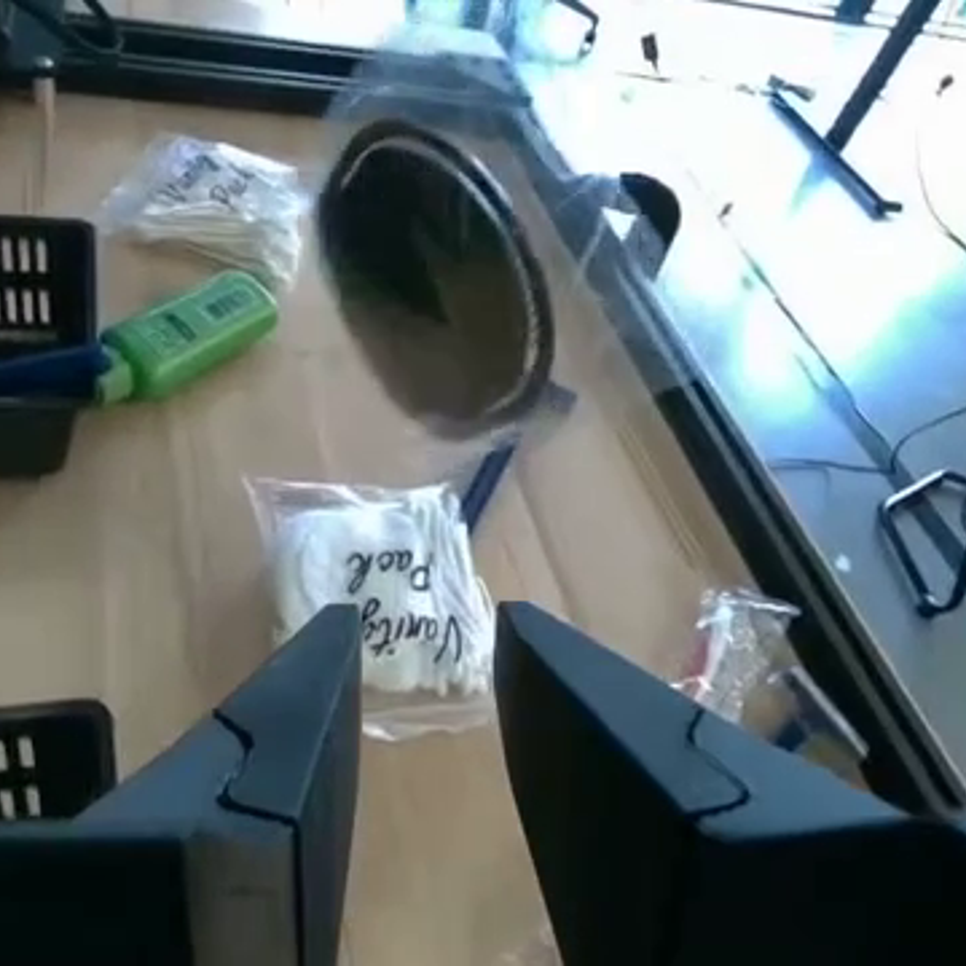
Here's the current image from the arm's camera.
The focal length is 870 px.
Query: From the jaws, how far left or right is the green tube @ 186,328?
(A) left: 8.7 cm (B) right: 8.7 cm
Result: A
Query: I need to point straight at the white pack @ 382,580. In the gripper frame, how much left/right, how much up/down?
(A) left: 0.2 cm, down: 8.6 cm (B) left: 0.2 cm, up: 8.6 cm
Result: A
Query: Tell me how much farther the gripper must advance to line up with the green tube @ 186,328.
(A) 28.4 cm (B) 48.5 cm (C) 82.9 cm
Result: A
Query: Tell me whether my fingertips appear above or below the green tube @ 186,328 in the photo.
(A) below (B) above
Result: A
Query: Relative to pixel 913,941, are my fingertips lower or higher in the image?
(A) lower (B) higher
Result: B
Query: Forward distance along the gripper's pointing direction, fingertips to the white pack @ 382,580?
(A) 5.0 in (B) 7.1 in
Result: B
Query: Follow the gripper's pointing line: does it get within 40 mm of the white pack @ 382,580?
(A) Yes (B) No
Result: B
